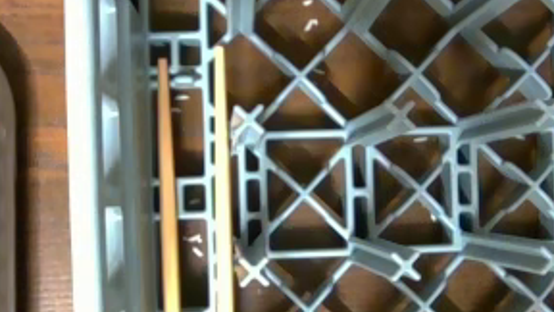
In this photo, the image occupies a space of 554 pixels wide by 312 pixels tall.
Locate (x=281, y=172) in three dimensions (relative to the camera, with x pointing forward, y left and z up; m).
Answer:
(0.288, -0.002, -0.008)

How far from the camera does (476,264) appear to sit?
0.304 m

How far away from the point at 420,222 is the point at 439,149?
0.117 feet

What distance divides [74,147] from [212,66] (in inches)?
4.10

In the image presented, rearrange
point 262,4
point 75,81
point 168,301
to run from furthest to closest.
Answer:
point 262,4, point 168,301, point 75,81

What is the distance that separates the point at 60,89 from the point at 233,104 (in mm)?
84

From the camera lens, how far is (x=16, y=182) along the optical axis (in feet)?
0.970

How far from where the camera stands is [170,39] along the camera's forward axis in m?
0.290

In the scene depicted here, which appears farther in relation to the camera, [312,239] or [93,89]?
[312,239]

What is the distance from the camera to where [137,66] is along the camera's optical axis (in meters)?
0.274

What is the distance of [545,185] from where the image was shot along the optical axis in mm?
300

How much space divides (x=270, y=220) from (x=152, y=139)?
2.59 inches

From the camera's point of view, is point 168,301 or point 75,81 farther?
point 168,301

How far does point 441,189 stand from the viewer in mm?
299

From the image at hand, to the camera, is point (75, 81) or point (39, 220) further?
point (39, 220)

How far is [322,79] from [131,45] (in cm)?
9.2

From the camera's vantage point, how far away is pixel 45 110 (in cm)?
30.0

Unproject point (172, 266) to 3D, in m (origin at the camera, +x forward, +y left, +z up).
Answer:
(0.278, 0.048, -0.050)

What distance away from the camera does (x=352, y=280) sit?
11.87 inches

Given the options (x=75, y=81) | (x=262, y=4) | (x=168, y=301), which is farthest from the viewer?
(x=262, y=4)

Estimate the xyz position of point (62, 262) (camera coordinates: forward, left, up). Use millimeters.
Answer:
(295, 104, -52)

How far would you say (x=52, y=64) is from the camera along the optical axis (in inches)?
11.87
